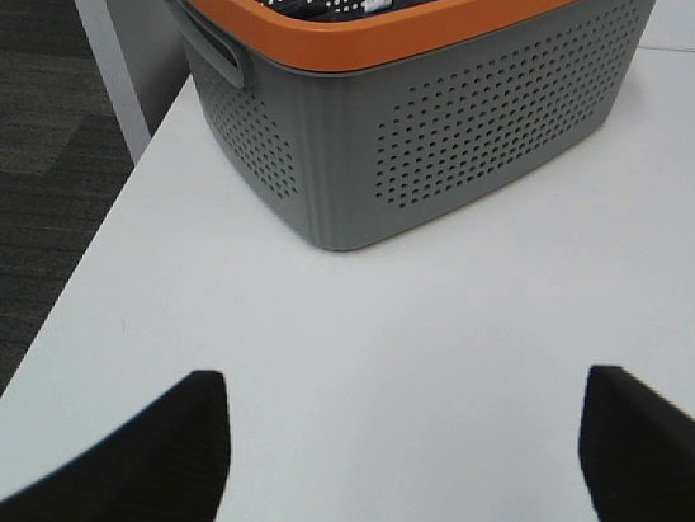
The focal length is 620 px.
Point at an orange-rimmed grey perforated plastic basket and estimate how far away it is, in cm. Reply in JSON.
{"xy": [482, 123], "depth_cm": 44.6}
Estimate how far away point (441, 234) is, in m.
0.50
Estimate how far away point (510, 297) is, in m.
0.46
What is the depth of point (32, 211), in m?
1.42
